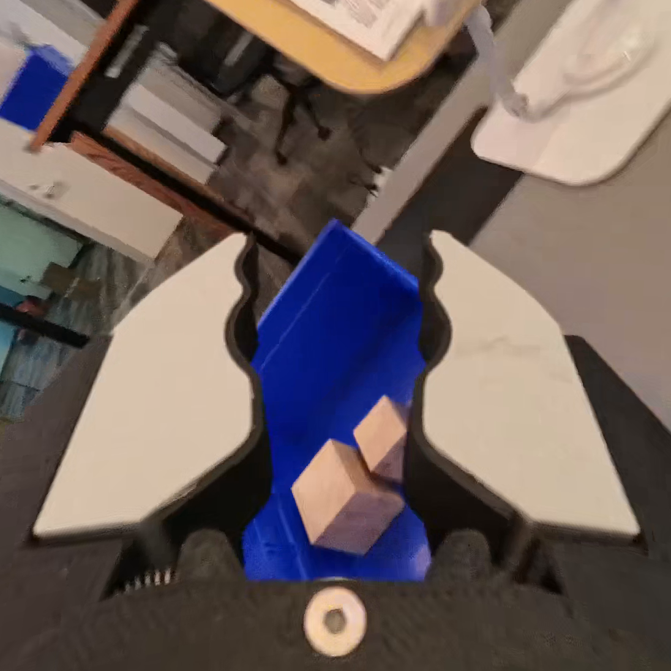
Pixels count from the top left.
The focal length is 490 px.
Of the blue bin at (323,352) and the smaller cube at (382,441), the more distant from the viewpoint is the blue bin.
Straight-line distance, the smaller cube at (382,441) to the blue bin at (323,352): 130 mm.
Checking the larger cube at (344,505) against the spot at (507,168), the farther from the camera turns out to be the spot at (507,168).
